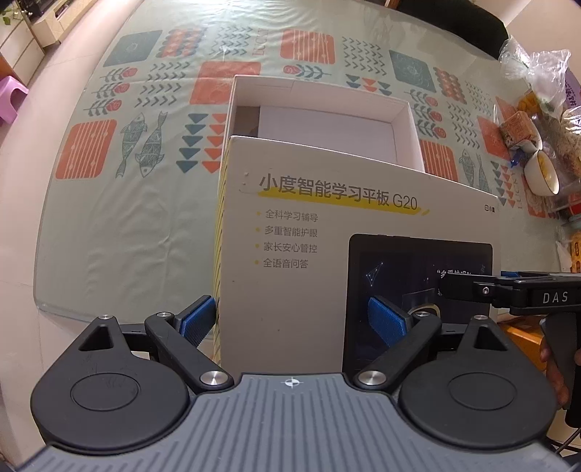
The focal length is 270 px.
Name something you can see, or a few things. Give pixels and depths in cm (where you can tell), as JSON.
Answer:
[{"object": "white bowl", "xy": [541, 173]}, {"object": "crinkled clear plastic bag", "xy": [534, 69]}, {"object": "small patterned carton", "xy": [516, 129]}, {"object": "counter", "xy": [120, 232], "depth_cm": 30.4}]

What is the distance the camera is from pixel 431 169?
0.405m

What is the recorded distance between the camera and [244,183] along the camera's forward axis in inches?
5.15

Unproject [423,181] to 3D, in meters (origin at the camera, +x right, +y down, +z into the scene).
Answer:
(0.087, -0.035, 0.165)

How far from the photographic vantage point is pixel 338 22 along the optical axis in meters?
0.460

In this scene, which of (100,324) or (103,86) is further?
(103,86)

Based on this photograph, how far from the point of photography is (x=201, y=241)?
32.1 centimetres

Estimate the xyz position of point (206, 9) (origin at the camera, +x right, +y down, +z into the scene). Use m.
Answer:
(-0.191, -0.491, 0.414)

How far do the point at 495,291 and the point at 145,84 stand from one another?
20.37 inches

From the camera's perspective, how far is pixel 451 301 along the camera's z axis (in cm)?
16.8

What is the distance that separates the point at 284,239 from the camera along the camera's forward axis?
0.442ft

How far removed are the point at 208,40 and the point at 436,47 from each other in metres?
0.564

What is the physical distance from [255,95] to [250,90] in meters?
0.012

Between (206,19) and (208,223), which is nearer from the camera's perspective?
(208,223)

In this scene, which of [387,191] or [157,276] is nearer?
[387,191]

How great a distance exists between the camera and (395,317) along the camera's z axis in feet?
0.360

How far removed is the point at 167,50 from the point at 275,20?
22.9 cm

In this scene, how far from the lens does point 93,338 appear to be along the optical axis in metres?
0.071
